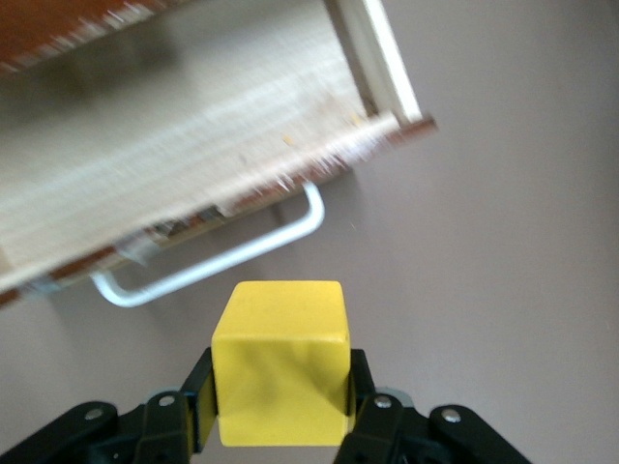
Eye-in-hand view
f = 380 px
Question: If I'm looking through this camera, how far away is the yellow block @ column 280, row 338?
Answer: 13.0 cm

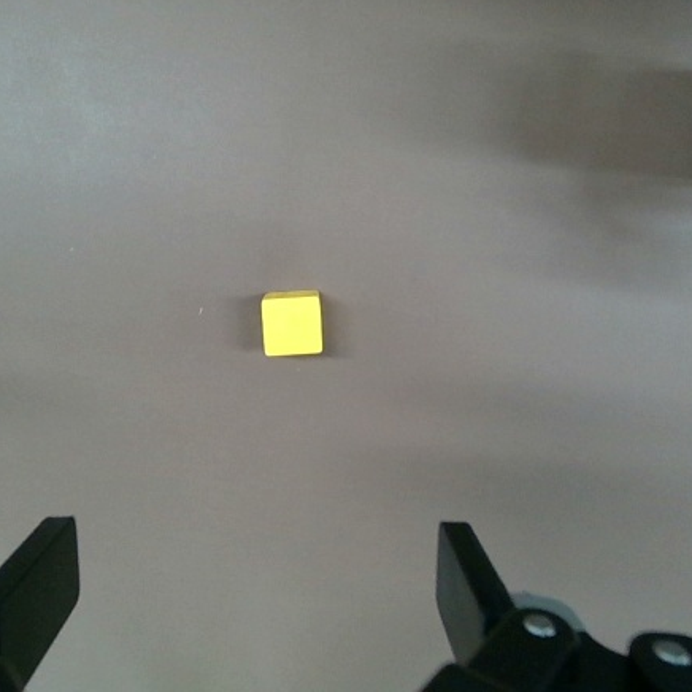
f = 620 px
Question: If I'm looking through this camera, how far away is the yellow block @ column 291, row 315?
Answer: 51.8 cm

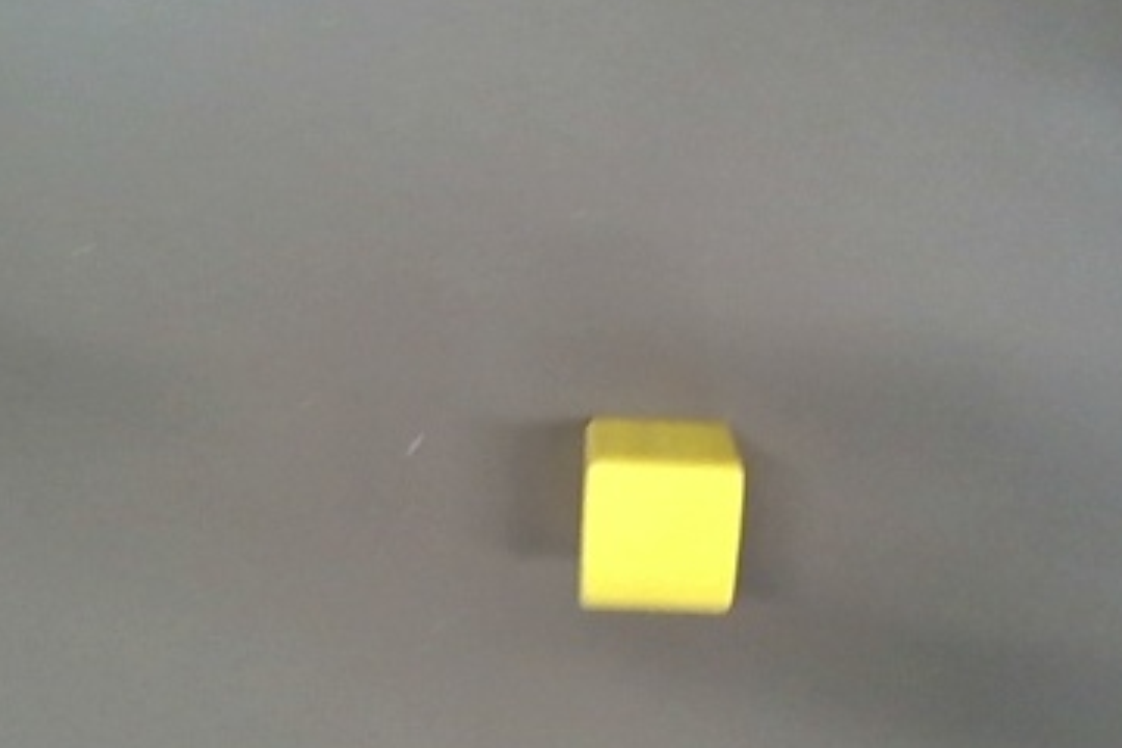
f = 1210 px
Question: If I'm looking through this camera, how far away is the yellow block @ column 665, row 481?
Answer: 37.8 cm

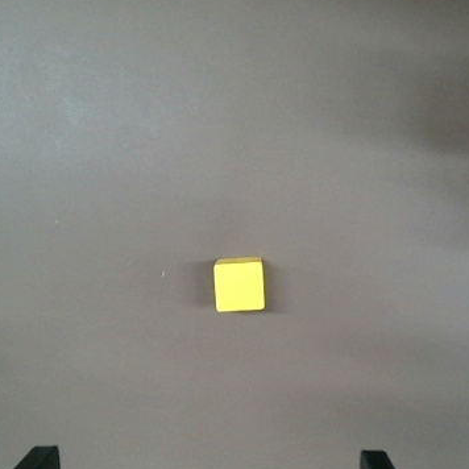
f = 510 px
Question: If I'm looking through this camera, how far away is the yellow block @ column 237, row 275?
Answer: 51.8 cm

